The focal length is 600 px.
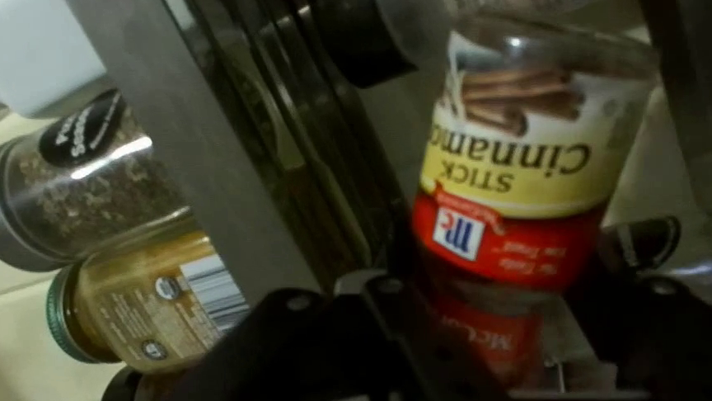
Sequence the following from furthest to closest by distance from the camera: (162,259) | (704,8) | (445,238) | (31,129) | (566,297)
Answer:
1. (31,129)
2. (162,259)
3. (566,297)
4. (445,238)
5. (704,8)

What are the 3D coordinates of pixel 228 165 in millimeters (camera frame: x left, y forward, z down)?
(33, 156, -9)

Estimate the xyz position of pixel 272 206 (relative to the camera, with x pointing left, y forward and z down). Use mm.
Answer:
(22, 159, 2)

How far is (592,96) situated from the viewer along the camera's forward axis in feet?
0.370

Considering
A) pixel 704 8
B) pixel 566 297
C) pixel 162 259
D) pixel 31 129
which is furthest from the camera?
pixel 31 129

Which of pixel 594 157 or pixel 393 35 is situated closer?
pixel 594 157

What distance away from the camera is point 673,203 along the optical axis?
20.9 cm

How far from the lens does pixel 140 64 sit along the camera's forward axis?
15.0cm

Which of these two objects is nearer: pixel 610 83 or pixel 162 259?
pixel 610 83

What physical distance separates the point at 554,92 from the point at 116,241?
5.62 inches

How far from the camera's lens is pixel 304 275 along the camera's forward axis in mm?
166

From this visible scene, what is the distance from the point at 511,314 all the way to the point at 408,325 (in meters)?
0.044

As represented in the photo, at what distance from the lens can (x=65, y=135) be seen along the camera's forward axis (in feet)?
0.580

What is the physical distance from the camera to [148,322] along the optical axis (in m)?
0.204

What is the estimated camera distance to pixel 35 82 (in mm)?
196

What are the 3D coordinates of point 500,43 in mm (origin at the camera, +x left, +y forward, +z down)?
(-28, 114, -30)

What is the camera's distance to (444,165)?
13.2cm

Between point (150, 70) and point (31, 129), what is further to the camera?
point (31, 129)

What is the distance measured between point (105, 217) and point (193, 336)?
4.9 centimetres

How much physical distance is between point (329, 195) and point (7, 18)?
0.111 meters

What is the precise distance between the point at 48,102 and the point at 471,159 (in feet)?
0.484

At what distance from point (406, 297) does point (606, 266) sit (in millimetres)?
50

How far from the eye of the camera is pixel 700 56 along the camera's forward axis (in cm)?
11.3
